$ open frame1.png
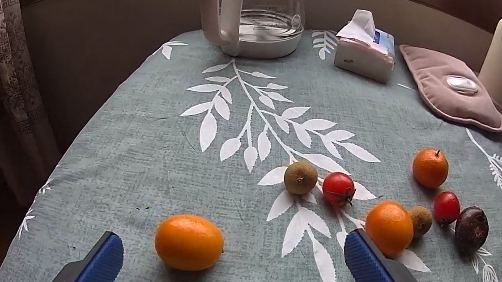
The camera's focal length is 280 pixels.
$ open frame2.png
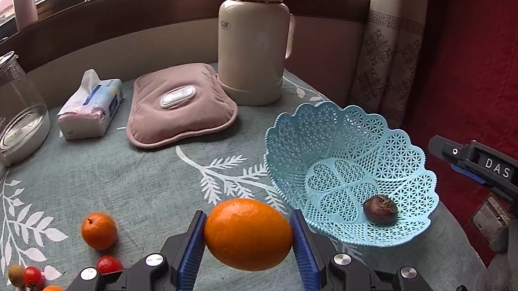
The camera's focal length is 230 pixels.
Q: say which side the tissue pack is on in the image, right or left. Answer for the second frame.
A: left
